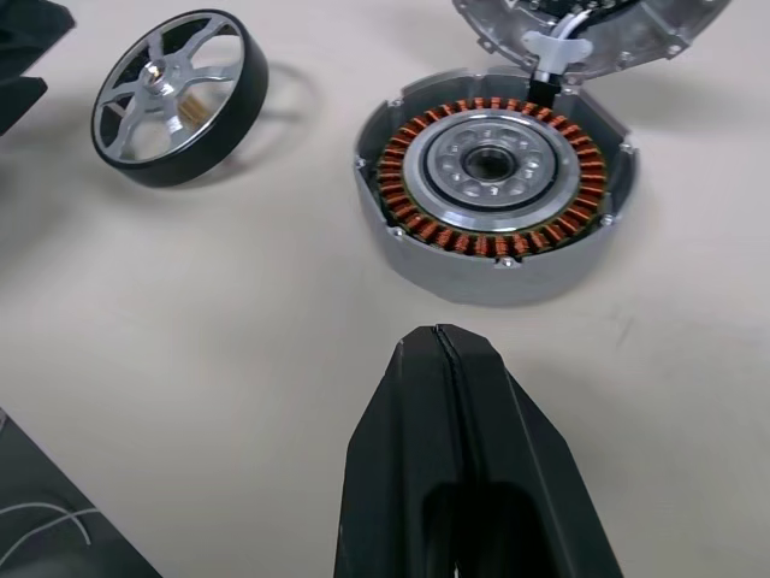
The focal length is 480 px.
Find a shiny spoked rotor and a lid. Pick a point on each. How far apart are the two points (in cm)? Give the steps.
Shiny spoked rotor: pixel (181, 99), depth: about 19.6 cm
Lid: pixel (581, 41), depth: about 15.5 cm
Gap across the image: about 14.7 cm
Depth gap = 19.6 - 15.5 = 4.1 cm
Straight-line distance = sqrt(gap across the image^2 + depth gap^2) = sqrt(14.7^2 + 4.1^2) = 15.3 cm
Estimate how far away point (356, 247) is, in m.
0.181
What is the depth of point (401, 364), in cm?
7.6
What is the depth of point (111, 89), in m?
0.212
